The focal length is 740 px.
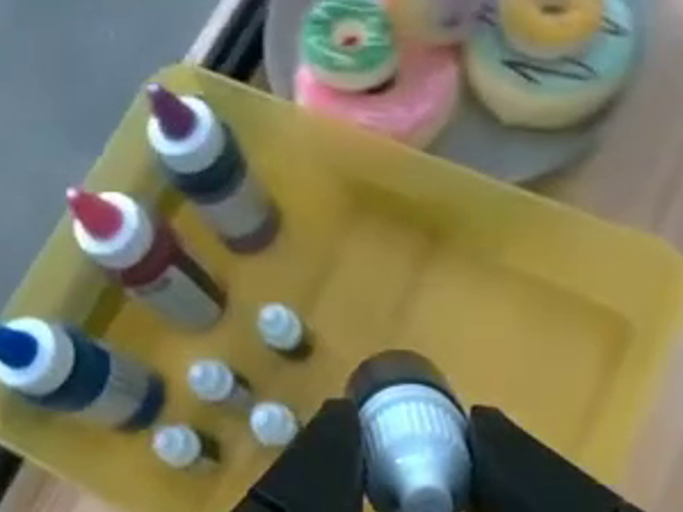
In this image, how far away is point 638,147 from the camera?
1.191 ft

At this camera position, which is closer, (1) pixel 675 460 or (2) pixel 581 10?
(1) pixel 675 460

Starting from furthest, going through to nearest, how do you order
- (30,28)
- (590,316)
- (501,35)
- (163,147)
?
(30,28) → (501,35) → (590,316) → (163,147)

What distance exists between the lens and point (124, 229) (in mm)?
288

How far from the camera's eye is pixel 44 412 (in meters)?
0.324

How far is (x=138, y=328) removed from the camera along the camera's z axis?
14.85 inches

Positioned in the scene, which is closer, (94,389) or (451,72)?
(94,389)

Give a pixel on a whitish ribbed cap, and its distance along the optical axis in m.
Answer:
(410, 444), 0.093 m

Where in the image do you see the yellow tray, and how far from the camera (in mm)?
(542, 334), 337 mm

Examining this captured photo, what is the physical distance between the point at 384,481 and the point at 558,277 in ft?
0.885

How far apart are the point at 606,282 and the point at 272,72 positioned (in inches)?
7.85

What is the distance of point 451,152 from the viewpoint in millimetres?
375

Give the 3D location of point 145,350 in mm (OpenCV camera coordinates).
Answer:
(-99, 48, 372)

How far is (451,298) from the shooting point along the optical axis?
1.157 feet

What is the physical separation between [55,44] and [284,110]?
1426 mm

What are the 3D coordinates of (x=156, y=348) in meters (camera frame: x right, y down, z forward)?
(-0.093, 0.047, 0.372)

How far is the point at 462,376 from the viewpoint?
338mm

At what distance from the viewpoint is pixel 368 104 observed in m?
0.363

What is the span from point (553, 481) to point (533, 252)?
0.268 meters
